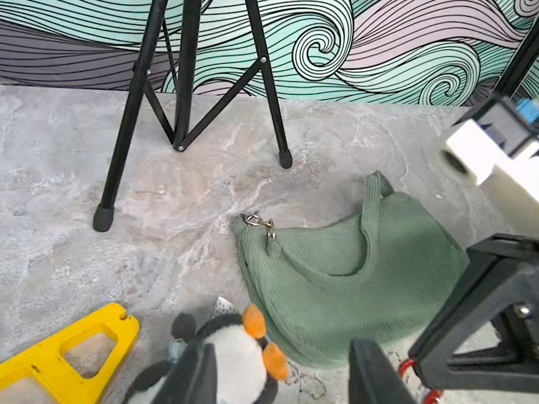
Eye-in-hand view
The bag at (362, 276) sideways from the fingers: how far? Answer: It comes to 91 millimeters to the right.
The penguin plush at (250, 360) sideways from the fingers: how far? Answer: It comes to 22 millimeters to the left.
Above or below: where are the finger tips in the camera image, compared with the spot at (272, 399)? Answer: In the camera image, the finger tips are above the spot at (272, 399).
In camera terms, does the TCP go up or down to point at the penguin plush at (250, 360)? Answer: I'd say down.
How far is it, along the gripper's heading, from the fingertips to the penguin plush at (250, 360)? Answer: Approx. 106 millimeters.
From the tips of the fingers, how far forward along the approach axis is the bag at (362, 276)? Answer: Close to 245 millimeters.
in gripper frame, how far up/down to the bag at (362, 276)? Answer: Move 217 millimeters down.
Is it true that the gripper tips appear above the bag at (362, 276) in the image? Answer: No.
